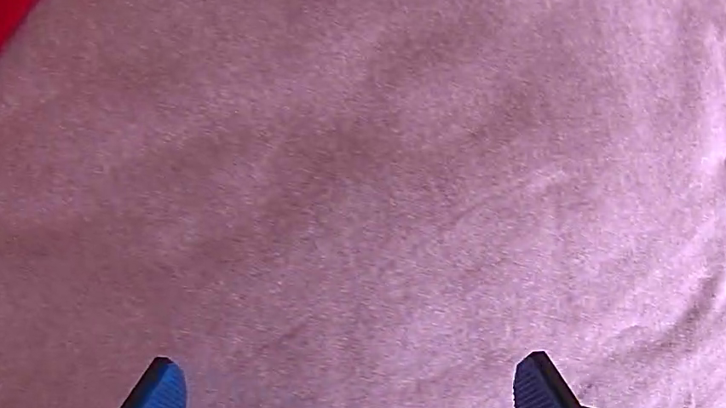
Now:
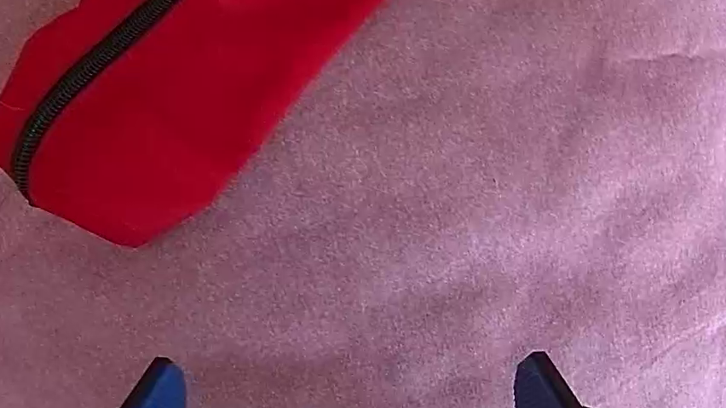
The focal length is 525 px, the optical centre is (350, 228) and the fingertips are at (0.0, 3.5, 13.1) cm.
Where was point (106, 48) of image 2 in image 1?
out of view
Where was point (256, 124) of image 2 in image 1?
[10, 17]
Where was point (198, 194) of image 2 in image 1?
out of view
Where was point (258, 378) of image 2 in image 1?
[19, 249]
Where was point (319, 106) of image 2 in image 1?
out of view
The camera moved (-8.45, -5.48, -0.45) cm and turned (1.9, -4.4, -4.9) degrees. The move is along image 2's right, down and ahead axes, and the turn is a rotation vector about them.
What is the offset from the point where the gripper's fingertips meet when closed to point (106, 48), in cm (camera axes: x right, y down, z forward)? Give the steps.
Same point in image 1: out of view, so can't triangulate
Depth: about 15.0 cm
Right of the camera: about -7.9 cm
Down from the camera: about -5.9 cm
From the fingertips = (right, down, depth) - fingertips = (-7.9, -5.9, 15.0) - (0.0, 3.5, 13.1) = (-7.9, -9.4, 1.9) cm
Would the fingertips close on that exact spot? no
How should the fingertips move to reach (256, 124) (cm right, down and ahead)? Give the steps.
Same point in image 1: (10, 17)
Lens distortion: too large to triangulate
Depth: about 18.3 cm
Right of the camera = (x - centre x) * depth / focal length = (256 - 350) * 18.3 / 525 = -3.3 cm
Down from the camera = (y - centre y) * depth / focal length = (124 - 228) * 18.3 / 525 = -3.6 cm
From the fingertips = (right, down, depth) - fingertips = (-3.3, -3.6, 18.3) - (0.0, 3.5, 13.1) = (-3.3, -7.1, 5.2) cm
Would the fingertips close on that exact spot? no
